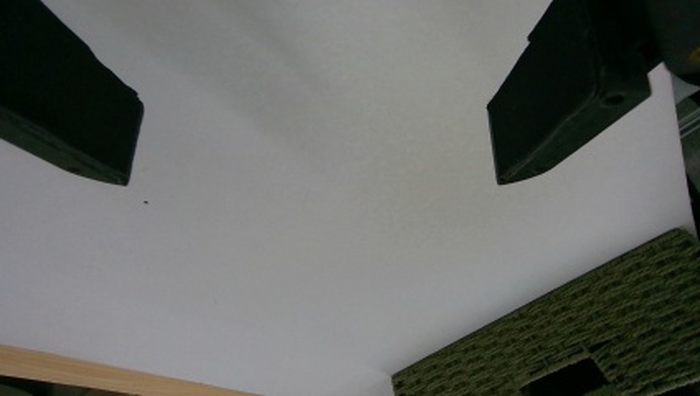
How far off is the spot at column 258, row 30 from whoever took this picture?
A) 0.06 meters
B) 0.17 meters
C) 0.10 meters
B
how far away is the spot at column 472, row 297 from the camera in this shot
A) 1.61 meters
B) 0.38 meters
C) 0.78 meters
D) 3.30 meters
B
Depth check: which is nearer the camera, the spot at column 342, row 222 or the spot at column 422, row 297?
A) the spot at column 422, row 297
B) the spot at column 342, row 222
B
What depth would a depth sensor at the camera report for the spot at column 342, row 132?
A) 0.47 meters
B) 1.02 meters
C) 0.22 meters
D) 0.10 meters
C
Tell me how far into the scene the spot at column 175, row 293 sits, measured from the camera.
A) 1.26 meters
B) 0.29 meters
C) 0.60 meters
B
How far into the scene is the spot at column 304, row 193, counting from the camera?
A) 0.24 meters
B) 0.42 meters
A
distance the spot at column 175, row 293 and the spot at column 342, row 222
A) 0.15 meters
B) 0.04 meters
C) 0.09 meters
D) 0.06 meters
A
